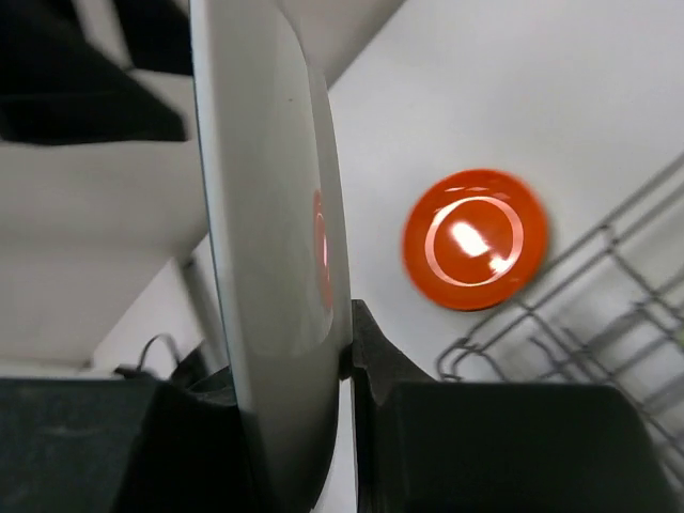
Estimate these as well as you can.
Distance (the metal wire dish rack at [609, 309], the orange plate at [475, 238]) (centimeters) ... 14.0
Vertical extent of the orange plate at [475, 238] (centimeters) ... 1.9
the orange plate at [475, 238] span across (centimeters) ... 14.8
